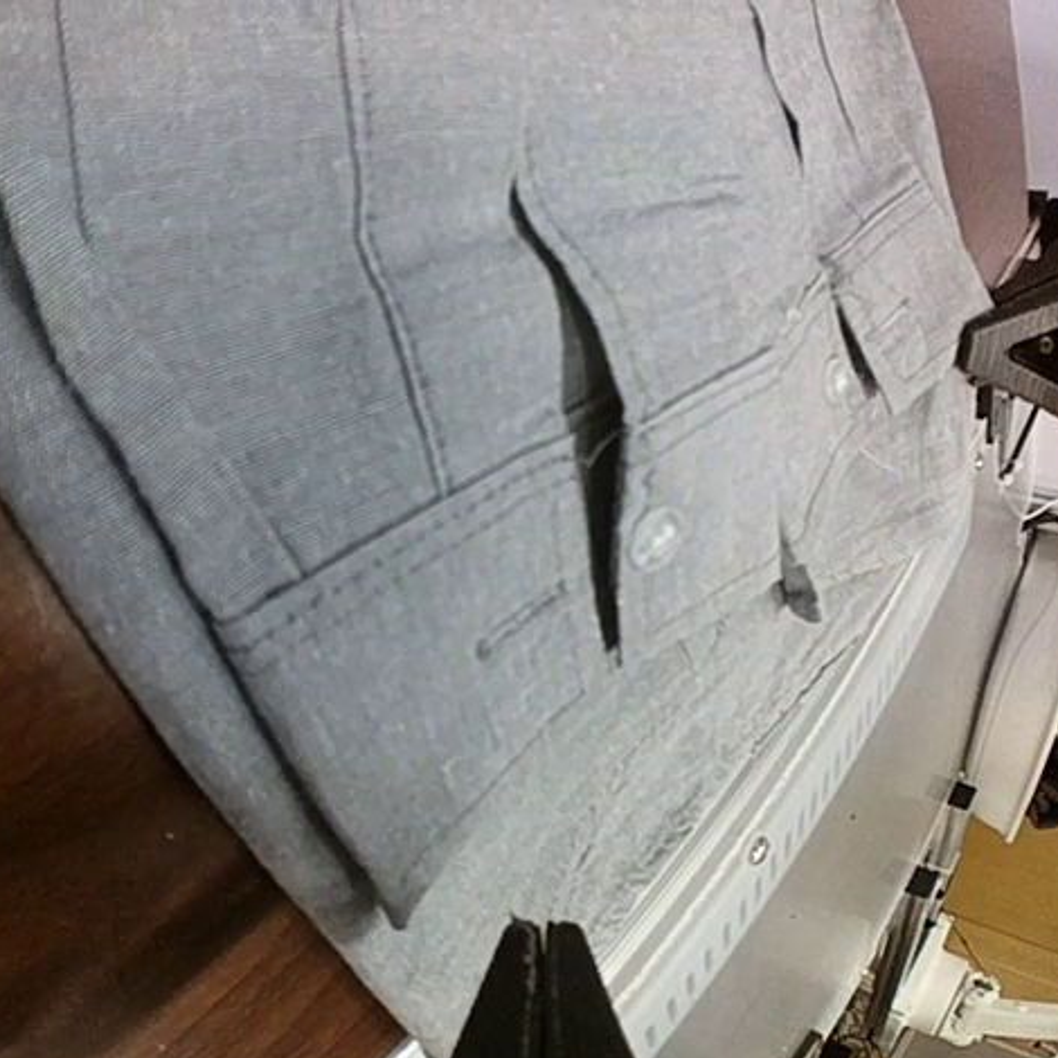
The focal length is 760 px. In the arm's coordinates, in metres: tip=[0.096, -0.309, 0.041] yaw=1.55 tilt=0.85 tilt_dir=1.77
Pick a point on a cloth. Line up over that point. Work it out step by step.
Cloth: at (467, 919)
Where the gripper would land: (425, 880)
Error right in the picture ≈ 0.008 m
Error up in the picture ≈ -0.014 m
Picture right, in the arm's axes = (cos(yaw), sin(yaw)) = (cos(1.55), sin(1.55)) = (0.021, 1.000)
Picture up, in the arm's axes = (-sin(yaw), cos(yaw)) = (-1.000, 0.021)
Move = error right × picture right + error up × picture up = 0.008 × (0.021, 1.000) + (-0.014) × (-1.000, 0.021) = (0.014, 0.008) m
Goal = tip + move = (0.096, -0.309) + (0.014, 0.008) = (0.110, -0.301) m
Distance to move = √(0.014² + 0.008²) = 0.016 m
Lined up before moving (within 0.02 m)? 0.016 < 0.02, so yes
